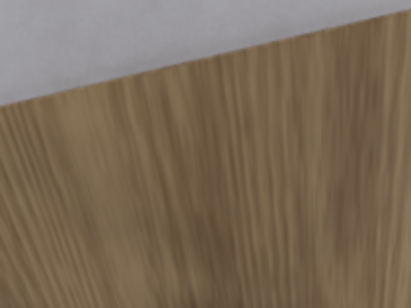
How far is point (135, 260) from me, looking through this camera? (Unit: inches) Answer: It's 5.2 in away.
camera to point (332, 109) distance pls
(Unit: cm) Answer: Depth: 12.0 cm.
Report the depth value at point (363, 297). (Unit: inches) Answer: The camera is 6.1 in from point (363, 297).
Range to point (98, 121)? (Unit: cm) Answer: It's about 11.0 cm away.
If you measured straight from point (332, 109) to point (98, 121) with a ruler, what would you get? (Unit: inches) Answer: Roughly 2.0 in in a straight line.
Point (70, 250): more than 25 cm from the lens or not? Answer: No
